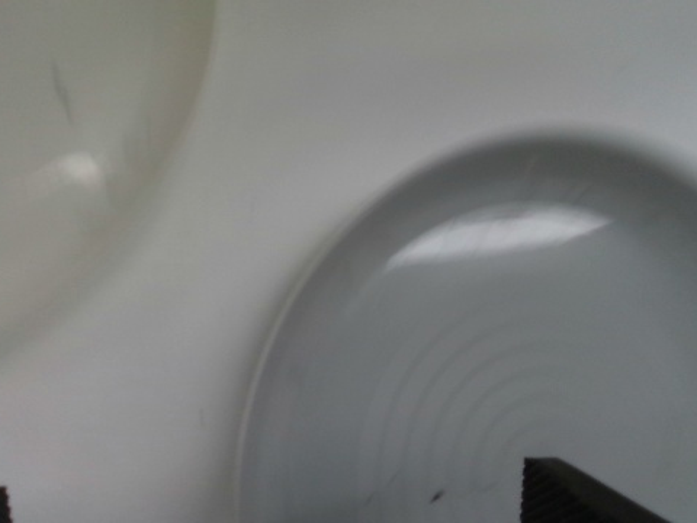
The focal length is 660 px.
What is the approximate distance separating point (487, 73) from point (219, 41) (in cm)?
7.4

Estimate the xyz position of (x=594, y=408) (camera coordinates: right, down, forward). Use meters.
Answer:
(0.068, 0.041, 0.188)

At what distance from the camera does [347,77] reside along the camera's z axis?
179 millimetres

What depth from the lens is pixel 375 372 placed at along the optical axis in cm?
17.8

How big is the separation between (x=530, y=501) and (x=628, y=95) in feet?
0.420

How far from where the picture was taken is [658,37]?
194mm

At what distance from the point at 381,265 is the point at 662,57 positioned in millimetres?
101

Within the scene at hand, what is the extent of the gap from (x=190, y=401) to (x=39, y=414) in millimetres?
37

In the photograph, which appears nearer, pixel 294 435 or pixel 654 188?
pixel 294 435

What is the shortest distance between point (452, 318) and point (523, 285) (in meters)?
0.022

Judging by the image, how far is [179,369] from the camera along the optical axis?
0.168 m

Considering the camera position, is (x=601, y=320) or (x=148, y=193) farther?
(x=601, y=320)

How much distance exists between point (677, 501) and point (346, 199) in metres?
0.125

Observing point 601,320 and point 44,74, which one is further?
point 601,320

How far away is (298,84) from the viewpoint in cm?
17.6

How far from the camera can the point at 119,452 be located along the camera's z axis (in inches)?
6.50

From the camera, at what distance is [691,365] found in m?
0.193

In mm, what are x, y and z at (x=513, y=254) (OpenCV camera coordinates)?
(46, -2, 186)

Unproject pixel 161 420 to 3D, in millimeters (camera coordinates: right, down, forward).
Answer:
(-48, 41, 167)

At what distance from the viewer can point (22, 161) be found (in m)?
0.162

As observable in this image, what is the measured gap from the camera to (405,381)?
0.179 metres
